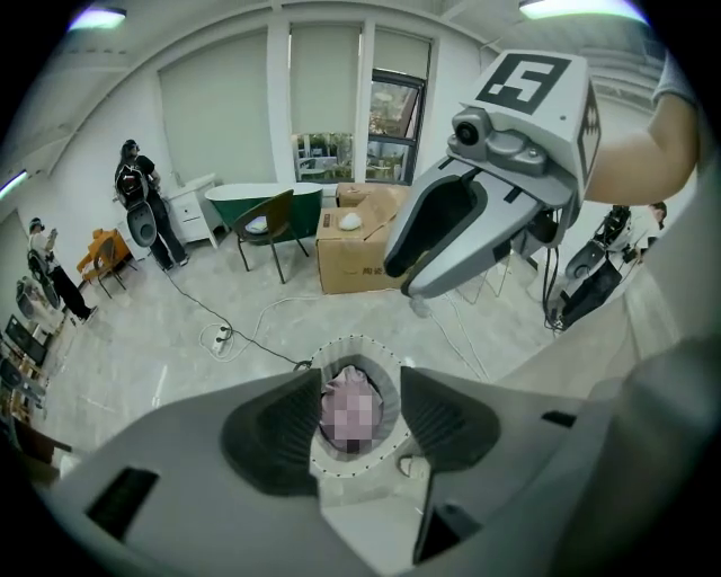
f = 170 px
**Tell me the distance between the camera and the point at x=304, y=177.**
About 218 centimetres

**Between the point at x=283, y=241 and the point at x=301, y=260, which is nearer the lens?**
The point at x=301, y=260

**what's the real distance the point at x=283, y=241 to the point at x=301, y=260**
About 50 centimetres

**Distance of the point at x=391, y=135 from the lens?**
About 191 centimetres

